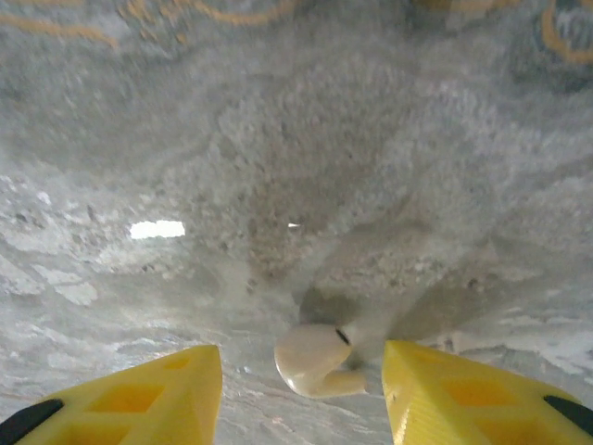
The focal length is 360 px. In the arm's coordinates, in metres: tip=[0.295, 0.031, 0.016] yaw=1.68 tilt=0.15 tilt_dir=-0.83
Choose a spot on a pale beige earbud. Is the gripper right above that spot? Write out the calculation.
Pale beige earbud: pixel (309, 354)
Spot straight below the gripper: (302, 359)
Gap right in the picture: about 0.003 m
Gap up in the picture: about 0.006 m
Picture right, in the arm's axes = (cos(yaw), sin(yaw)) = (cos(1.68), sin(1.68)) = (-0.109, 0.994)
Picture up, in the arm's axes = (-sin(yaw), cos(yaw)) = (-0.994, -0.109)
Move = gap right * picture right + gap up * picture up = 0.003 * (-0.109, 0.994) + 0.006 * (-0.994, -0.109) = (-0.006, 0.002) m
New position = tip + move = (0.295, 0.031) + (-0.006, 0.002) = (0.289, 0.033) m
Distance to move = sqrt((-0.006)^2 + 0.002^2) = 0.006 m
Lined up (within 0.02 m)? 0.006 < 0.02, so yes
